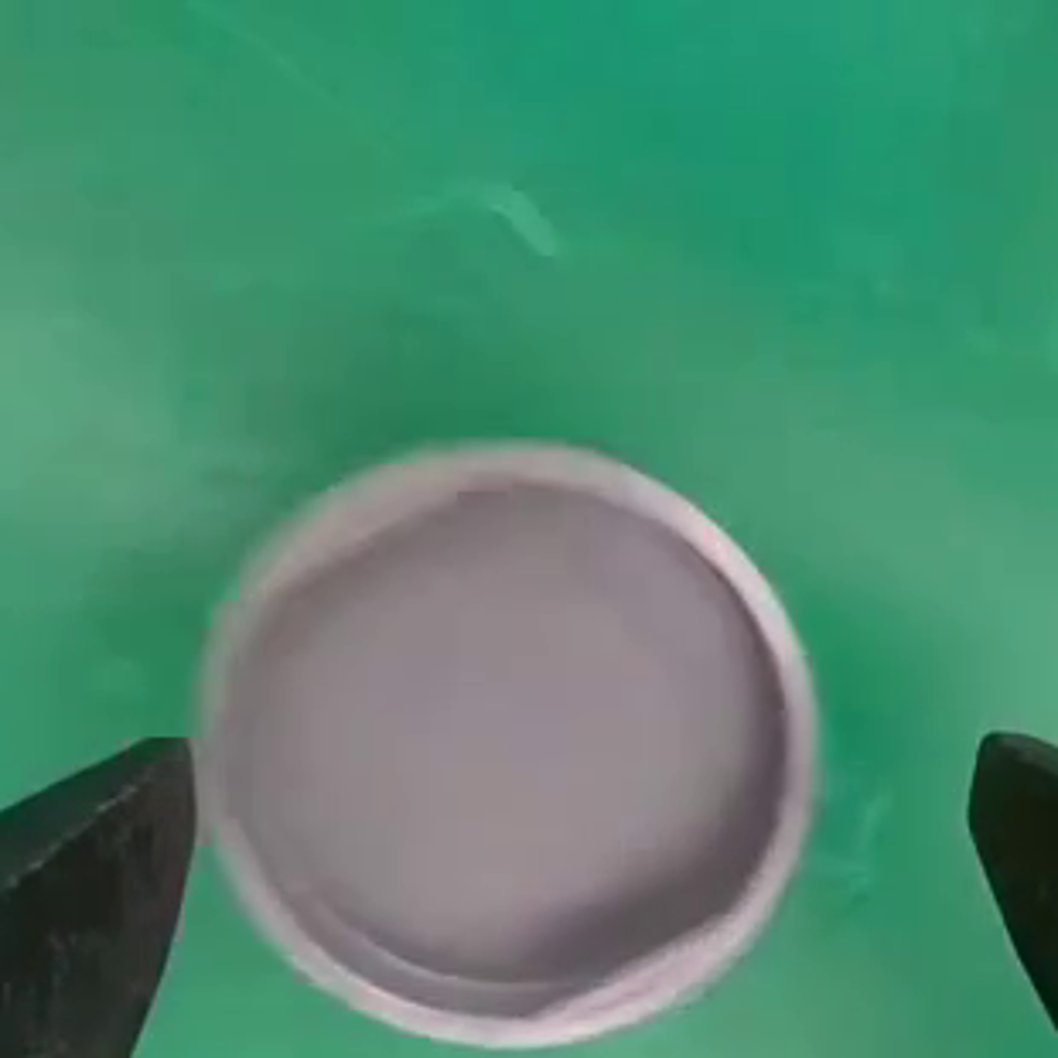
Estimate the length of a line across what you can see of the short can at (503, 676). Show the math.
True size ≈ 7.4 cm
Opposite edges: (503, 445), (503, 1049)
Size in the image = 1049 - 445 = 604 px
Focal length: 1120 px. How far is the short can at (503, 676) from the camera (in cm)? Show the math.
Depth = focal length × true size / size in the image = 1120 × 7.4 / 604 = 13.7 cm
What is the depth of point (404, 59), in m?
0.15
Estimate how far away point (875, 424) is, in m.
0.15
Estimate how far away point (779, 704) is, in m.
0.14
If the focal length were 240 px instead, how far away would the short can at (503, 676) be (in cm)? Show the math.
Depth = focal length × true size / size in the image = 240 × 7.4 / 604 = 2.9 cm
